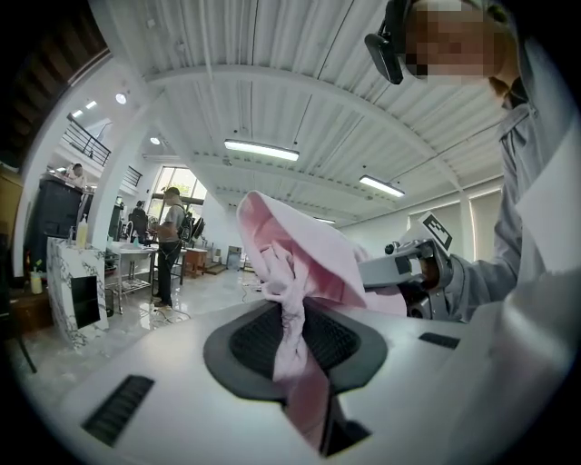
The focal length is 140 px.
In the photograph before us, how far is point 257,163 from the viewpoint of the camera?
2728mm

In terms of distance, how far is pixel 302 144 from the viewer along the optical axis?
82.84 inches

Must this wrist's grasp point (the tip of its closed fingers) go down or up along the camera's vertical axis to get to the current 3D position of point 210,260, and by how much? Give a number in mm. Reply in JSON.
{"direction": "down", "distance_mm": 1035}

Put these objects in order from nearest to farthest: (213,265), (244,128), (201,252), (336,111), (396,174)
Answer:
(336,111) → (244,128) → (396,174) → (201,252) → (213,265)

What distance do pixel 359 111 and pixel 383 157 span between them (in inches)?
47.71

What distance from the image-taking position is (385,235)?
13.246 ft

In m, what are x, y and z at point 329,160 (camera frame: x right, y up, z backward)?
(0.724, 1.374, -2.390)

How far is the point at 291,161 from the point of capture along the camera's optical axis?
259.2cm

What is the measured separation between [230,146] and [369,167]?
2535mm

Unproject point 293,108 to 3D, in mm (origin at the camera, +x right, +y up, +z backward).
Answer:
(34, 1619, -1432)

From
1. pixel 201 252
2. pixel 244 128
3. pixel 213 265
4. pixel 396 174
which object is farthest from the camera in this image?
pixel 213 265

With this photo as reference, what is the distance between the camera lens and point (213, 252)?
4848 millimetres

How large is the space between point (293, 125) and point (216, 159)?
1.854 m

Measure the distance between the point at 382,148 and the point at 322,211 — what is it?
322.5 centimetres

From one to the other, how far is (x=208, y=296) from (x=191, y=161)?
288.3 cm

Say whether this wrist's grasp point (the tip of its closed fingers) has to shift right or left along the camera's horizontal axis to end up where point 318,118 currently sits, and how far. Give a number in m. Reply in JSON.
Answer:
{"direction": "right", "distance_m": 0.363}

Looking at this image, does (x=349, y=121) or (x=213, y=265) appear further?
(x=213, y=265)

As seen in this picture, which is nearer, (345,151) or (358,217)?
(345,151)

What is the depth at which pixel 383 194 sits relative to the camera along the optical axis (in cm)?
323.2

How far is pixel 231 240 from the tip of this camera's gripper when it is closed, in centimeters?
540.5

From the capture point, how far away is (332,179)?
303.5 centimetres

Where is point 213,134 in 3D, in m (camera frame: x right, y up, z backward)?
(-1.370, 1.732, -1.943)

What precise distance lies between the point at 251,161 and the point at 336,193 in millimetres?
2395

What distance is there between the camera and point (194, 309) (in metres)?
1.665

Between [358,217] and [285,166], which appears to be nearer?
[285,166]

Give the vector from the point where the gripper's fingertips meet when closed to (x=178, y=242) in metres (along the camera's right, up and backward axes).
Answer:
(-1.539, -0.092, -1.448)

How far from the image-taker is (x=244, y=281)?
12.761 feet
